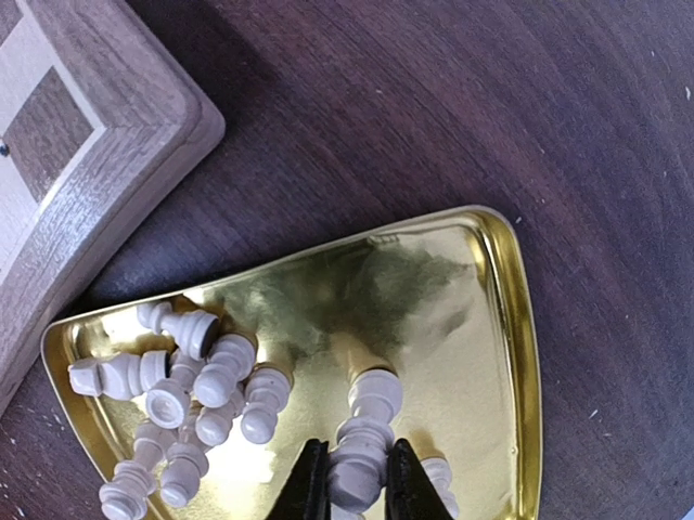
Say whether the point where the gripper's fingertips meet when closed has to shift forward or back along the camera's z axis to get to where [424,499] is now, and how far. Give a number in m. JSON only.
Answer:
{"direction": "back", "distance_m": 0.030}

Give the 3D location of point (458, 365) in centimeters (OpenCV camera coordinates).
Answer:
(3.9, 4.0, 12.7)

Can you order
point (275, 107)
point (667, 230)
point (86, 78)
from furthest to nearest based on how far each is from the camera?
1. point (667, 230)
2. point (275, 107)
3. point (86, 78)

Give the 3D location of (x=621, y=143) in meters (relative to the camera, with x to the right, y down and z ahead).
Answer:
(0.115, -0.049, 0.123)

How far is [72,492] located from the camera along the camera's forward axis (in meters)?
0.125

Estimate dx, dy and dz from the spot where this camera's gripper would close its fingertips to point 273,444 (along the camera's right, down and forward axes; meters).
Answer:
(-0.032, 0.017, 0.034)

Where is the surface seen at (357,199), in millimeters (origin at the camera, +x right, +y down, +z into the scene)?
(2, -18, 118)

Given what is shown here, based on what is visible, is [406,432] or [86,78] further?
[406,432]

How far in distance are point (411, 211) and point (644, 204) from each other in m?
0.112

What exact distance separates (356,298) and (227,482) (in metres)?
0.096

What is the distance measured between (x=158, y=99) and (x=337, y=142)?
5.7 centimetres

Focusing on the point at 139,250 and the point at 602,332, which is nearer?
the point at 139,250

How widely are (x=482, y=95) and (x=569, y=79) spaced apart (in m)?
0.044

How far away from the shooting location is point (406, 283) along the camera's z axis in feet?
0.397

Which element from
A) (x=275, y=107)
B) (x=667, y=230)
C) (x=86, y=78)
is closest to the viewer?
(x=86, y=78)

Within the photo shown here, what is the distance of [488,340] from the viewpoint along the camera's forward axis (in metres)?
0.127

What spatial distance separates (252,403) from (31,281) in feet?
0.264

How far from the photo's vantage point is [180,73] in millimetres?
85

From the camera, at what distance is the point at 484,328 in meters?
0.126

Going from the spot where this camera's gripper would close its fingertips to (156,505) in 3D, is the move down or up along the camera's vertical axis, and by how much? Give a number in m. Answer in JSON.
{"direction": "down", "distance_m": 0.060}

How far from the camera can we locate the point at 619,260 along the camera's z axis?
0.130m

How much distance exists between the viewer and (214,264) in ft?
0.383

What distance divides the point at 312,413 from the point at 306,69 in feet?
0.391

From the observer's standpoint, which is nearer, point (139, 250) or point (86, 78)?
point (86, 78)

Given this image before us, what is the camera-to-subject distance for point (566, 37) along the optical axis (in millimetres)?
115

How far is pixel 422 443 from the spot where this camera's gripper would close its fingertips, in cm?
5.1

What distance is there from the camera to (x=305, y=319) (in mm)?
120
